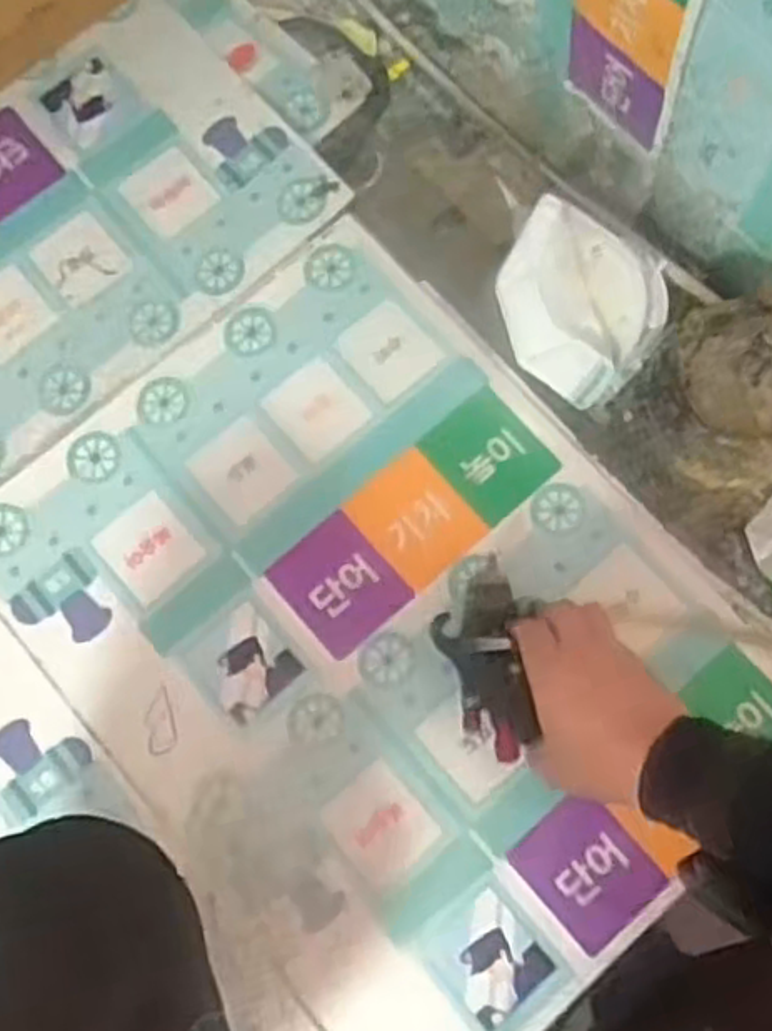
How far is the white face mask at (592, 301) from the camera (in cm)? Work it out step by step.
Opposite edges: (505, 258), (648, 357)
Physical span ≈ 12.8 cm
Span in the image = √((648 − 505)² + (357 − 258)²) = 174 px
Focal length ≈ 1050 px
Distance = focal length × physical span / span in the image = 1050 × 12.8 / 174 = 77.2 cm
